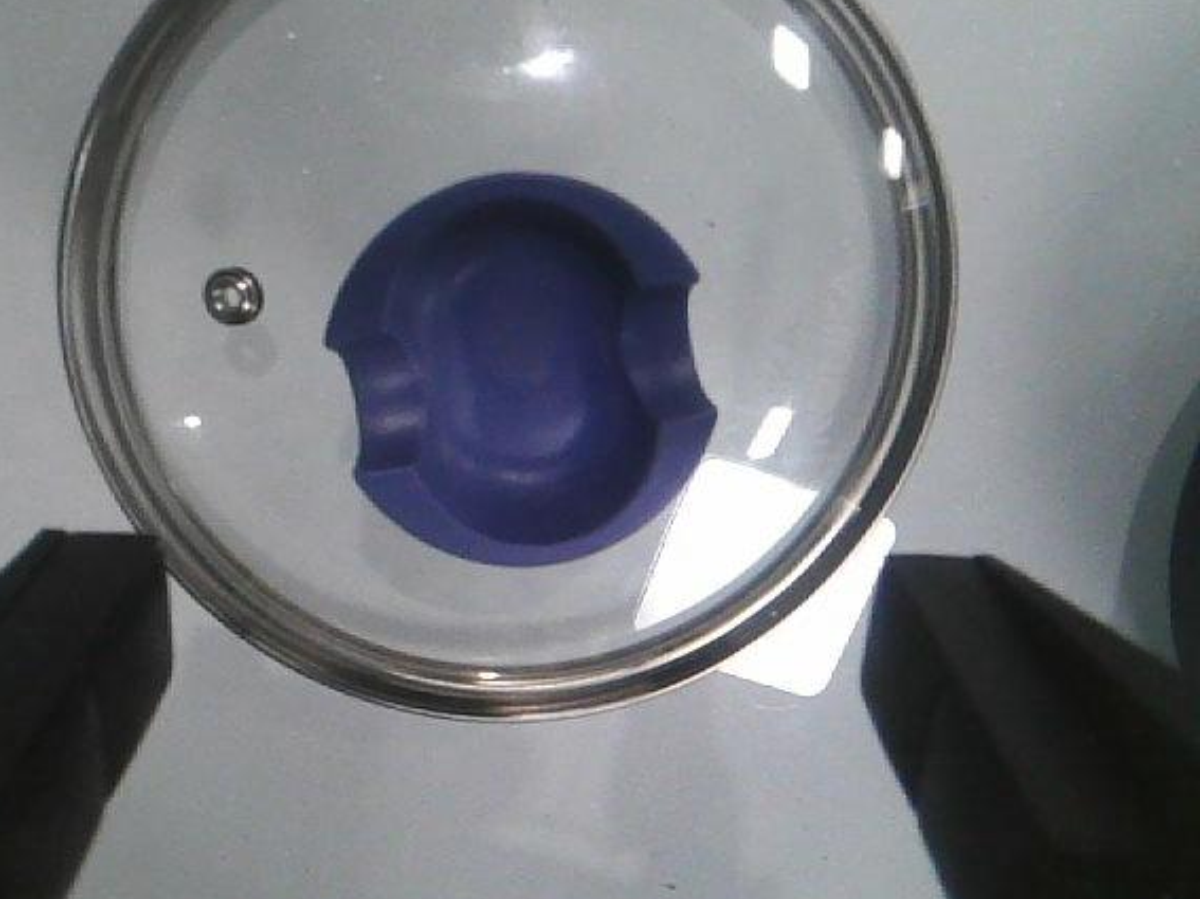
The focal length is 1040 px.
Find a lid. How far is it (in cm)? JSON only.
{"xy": [511, 250], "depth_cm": 16.2}
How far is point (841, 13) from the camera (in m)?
0.202
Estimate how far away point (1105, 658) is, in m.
0.083
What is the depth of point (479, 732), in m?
0.234
